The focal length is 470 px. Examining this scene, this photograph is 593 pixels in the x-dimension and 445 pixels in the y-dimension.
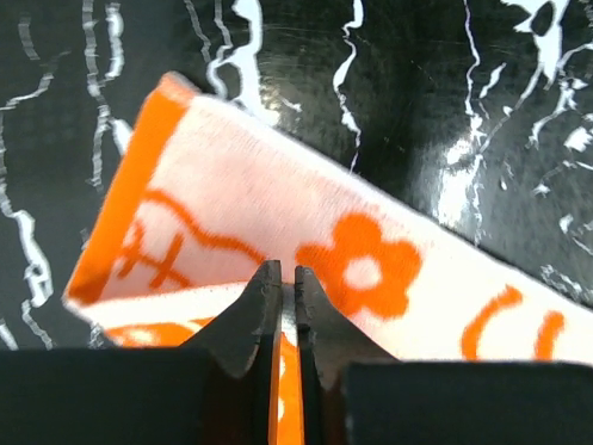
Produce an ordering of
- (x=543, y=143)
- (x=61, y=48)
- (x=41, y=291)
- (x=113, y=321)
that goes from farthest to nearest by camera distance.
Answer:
(x=41, y=291) → (x=113, y=321) → (x=61, y=48) → (x=543, y=143)

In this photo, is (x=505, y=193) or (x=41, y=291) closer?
(x=505, y=193)

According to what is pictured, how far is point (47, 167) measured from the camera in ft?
0.666

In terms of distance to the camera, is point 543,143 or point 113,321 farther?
point 113,321

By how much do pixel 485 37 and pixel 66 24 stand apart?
153 millimetres

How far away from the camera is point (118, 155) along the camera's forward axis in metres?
0.193

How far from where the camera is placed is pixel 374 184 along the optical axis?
176mm

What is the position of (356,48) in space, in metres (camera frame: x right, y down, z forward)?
(0.020, -0.060, 0.158)

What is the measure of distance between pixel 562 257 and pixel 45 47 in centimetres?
21.5

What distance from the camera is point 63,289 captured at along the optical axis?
0.751ft

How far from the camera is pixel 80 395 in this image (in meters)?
0.031

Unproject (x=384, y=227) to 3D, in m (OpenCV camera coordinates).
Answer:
(0.033, 0.002, 0.175)

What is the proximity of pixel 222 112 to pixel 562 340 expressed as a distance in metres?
0.158

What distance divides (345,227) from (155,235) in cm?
7.7

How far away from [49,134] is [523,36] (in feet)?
0.609

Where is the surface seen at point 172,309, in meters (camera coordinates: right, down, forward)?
(-0.052, 0.036, 0.195)

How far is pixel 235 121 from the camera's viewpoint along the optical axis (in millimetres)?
176

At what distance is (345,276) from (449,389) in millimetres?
145

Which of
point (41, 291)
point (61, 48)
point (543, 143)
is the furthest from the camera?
point (41, 291)

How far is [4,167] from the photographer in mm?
208

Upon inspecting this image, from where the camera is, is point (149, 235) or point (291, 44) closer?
point (291, 44)

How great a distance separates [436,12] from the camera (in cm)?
14.9

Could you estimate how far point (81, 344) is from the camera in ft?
0.791
